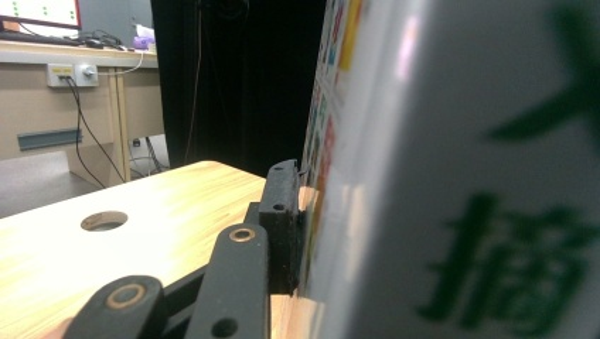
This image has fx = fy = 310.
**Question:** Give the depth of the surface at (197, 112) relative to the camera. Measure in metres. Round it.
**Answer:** I'd estimate 1.4m.

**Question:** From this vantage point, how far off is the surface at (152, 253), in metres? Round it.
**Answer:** It's roughly 0.3m from the lens.

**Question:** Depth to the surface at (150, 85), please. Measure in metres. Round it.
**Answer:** 1.5m, roughly.

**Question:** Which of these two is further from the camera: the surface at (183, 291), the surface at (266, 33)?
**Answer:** The surface at (266, 33), by depth.

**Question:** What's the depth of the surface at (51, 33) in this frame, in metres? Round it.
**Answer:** Close to 1.5m.

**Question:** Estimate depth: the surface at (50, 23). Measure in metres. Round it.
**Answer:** The camera is 1.4m from the surface at (50, 23).

